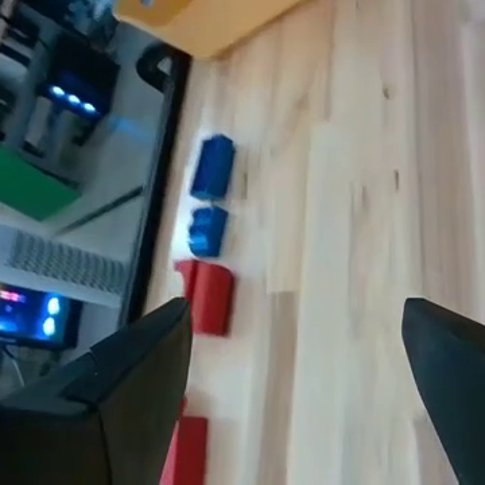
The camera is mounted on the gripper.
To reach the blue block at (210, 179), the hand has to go left.
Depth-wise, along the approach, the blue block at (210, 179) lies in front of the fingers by 33.8 cm.
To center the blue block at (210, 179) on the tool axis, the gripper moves 5.9 cm to the left and 3.1 cm down.
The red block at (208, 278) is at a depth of 38.4 cm.
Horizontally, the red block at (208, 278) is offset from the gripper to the left.
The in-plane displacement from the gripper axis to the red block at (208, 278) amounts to 5.5 cm to the left and 10.2 cm down.
